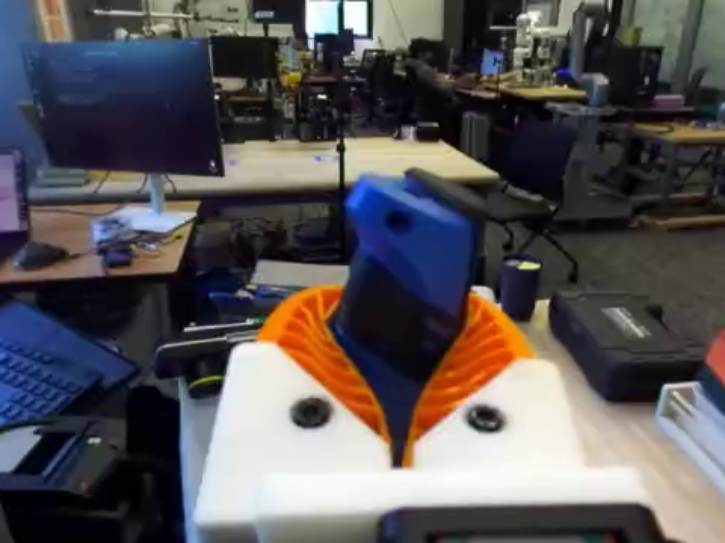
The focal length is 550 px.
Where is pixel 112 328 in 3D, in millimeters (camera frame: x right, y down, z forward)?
(-645, 147, 1466)

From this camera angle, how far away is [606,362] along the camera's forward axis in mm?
733

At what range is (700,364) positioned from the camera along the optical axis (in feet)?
2.360

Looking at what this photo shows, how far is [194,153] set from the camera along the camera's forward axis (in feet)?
5.233

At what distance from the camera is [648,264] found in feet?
10.790

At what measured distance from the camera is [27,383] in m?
0.740

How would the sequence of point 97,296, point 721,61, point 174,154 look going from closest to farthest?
point 97,296
point 174,154
point 721,61

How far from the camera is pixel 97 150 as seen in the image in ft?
5.619

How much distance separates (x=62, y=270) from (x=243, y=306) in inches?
18.44

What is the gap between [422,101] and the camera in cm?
426.6

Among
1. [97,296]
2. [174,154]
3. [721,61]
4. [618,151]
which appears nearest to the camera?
[97,296]

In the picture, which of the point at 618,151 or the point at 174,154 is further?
the point at 618,151

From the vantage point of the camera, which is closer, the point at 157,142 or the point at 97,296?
the point at 97,296

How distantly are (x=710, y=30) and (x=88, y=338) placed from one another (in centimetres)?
536.8

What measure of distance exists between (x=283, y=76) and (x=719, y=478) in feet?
13.312

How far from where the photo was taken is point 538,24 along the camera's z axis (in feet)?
14.619

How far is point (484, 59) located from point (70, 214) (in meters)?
3.713

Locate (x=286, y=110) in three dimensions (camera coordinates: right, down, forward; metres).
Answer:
(-0.511, -1.087, 3.746)

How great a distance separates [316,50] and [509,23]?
171.9 centimetres

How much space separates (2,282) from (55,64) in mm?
703

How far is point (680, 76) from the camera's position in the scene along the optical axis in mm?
4655

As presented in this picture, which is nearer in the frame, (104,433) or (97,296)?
(104,433)

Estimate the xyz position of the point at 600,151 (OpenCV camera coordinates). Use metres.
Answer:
(1.780, -0.899, 4.039)
